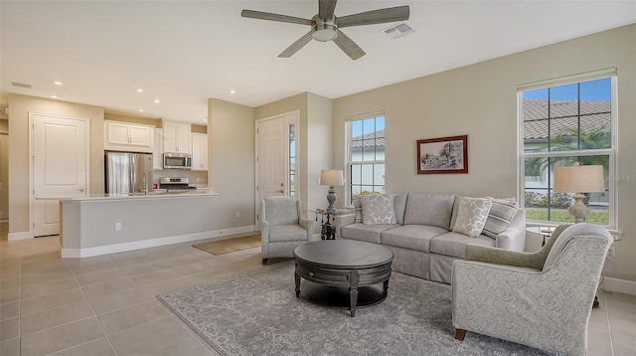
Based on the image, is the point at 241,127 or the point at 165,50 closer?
the point at 165,50

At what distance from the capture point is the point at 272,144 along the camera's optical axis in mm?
5883

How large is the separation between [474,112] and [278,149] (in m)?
3.45

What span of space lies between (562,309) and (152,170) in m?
7.64

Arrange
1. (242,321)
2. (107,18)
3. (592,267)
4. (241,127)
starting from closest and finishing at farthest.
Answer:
(592,267) < (242,321) < (107,18) < (241,127)

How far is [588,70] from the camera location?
10.2 ft

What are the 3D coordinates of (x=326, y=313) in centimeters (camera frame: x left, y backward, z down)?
(-7, -243, 115)

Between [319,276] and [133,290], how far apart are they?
6.49 feet

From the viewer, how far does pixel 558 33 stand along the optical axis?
305cm

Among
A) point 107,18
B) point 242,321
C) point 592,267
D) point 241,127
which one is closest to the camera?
point 592,267

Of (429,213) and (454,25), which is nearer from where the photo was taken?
(454,25)

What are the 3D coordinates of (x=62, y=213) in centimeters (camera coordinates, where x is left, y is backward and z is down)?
(364, -410, 50)

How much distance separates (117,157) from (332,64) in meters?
5.25

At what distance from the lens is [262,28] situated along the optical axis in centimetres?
292

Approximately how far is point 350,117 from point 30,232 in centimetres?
630

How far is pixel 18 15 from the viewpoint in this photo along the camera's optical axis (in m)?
2.68

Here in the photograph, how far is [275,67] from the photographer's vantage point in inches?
157

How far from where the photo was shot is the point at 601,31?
119 inches

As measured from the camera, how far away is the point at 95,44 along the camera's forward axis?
10.7ft

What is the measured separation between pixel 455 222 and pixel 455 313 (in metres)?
1.71

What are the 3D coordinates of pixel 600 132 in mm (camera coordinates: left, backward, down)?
(-3057, -3117, -489)

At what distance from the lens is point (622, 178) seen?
9.61 ft

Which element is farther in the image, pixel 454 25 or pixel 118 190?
pixel 118 190
